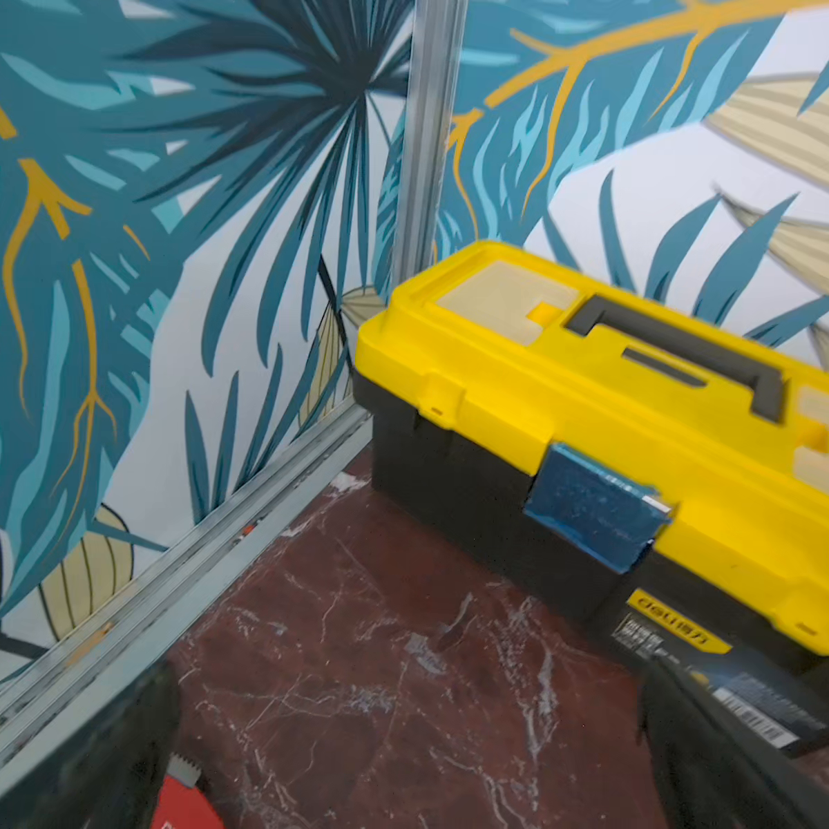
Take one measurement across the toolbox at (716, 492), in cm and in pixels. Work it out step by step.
Real span ≈ 20.3 cm
Opposite edges: (648, 659), (774, 352)
Apparent span = sqrt((774 - 648)^2 + (659 - 352)^2) = 332 px
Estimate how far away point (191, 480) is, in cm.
39.4
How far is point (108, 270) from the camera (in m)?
0.263
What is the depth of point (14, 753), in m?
0.274
